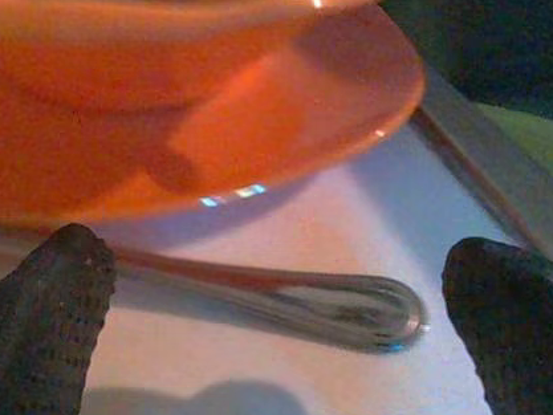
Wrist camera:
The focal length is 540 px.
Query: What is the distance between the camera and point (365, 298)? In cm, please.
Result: 14.3 centimeters.
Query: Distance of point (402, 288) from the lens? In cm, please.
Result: 14.8 centimeters.
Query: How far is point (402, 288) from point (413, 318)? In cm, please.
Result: 0.9 centimeters.
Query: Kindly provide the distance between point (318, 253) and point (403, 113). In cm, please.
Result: 5.4 centimeters.
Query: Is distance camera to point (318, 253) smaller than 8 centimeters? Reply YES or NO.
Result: NO.
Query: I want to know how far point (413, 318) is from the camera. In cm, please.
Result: 14.1 centimeters.
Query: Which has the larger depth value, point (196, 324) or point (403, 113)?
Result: Point (403, 113).
